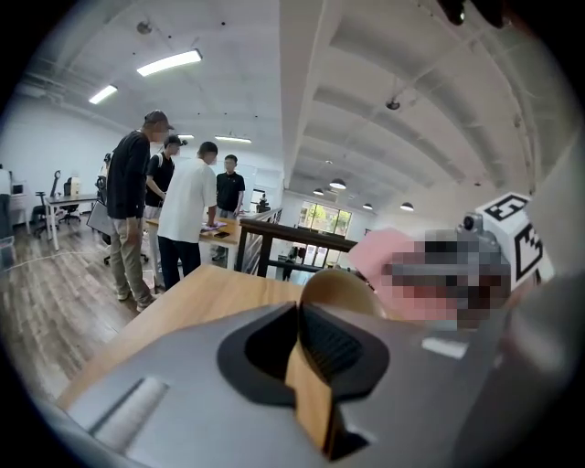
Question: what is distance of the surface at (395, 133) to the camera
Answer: Roughly 2.70 m.

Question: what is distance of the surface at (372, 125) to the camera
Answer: 2.87 m, roughly.

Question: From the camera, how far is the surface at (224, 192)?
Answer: It's roughly 2.03 m from the lens.

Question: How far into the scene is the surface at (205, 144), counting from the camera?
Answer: About 1.00 m from the camera.

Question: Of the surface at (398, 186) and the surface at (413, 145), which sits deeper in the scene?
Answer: The surface at (398, 186) sits farther back.

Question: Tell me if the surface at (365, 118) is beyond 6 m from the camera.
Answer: no

